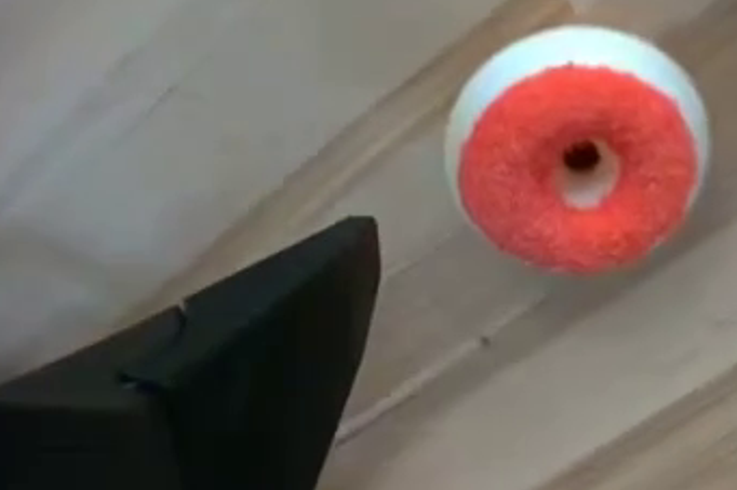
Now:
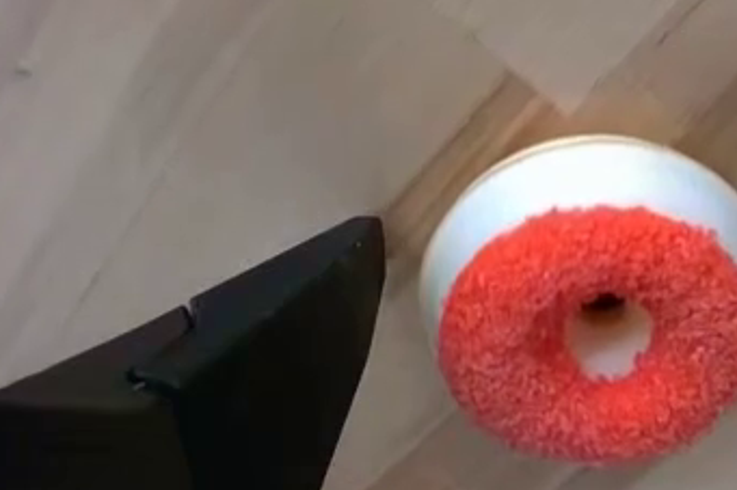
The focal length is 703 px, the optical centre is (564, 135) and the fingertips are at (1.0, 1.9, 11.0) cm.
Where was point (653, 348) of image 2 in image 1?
[618, 184]
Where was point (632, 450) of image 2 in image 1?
[589, 259]
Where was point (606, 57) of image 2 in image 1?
out of view
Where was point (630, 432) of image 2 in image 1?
[590, 245]
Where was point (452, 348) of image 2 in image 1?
[474, 160]
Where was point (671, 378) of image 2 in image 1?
[626, 208]
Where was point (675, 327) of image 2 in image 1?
[637, 167]
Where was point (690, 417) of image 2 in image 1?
[635, 239]
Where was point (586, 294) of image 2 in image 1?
[580, 131]
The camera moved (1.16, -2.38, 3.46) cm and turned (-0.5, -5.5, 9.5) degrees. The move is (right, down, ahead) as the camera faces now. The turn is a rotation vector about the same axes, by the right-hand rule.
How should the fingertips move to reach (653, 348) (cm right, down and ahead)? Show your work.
Match in image 1: (618, 184)
Lens distortion: small
Corrected for the turn = (618, 184) rotated by (0.5, 5.5, -9.5) degrees = (693, 163)
Disparity in y = 163 - 348 = -185 px
Pixels from centre = 163 - 135 = 28 px
Depth = (focal length * move down - pixels from centre * move ahead) / disparity = (703 * (-2.38) - 28 * 3.46) / (-185) = (-1673.14 - 96.88) / (-185) = -1770.02 / (-185) = 9.6 cm
Right of the camera = (x - centre x) * depth / focal length = (653 - 564) * 9.6 / 703 = 1.2 cm
Down from the camera = (y - centre y) * depth / focal length = (348 - 135) * 9.6 / 703 = 2.9 cm
Offset = (right, down, depth) - fingertips = (1.2, 2.9, 9.6) - (1.0, 1.9, 11.0) = (0.2, 1.0, -1.4) cm
Is that point where the fingertips would close? yes
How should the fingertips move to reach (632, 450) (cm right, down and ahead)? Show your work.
Match in image 1: (589, 259)
Lens distortion: small
Corrected for the turn = (589, 259) rotated by (0.5, 5.5, -9.5) degrees = (676, 242)
Disparity in y = 242 - 450 = -208 px
Pixels from centre = 242 - 135 = 107 px
Depth = (focal length * move down - pixels from centre * move ahead) / disparity = (703 * (-2.38) - 107 * 3.46) / (-208) = (-1673.14 - 370.22) / (-208) = -2043.36 / (-208) = 9.8 cm
Right of the camera = (x - centre x) * depth / focal length = (632 - 564) * 9.8 / 703 = 0.9 cm
Down from the camera = (y - centre y) * depth / focal length = (450 - 135) * 9.8 / 703 = 4.4 cm
Offset = (right, down, depth) - fingertips = (0.9, 4.4, 9.8) - (1.0, 1.9, 11.0) = (-0.1, 2.5, -1.2) cm
Is that point where the fingertips would close? no
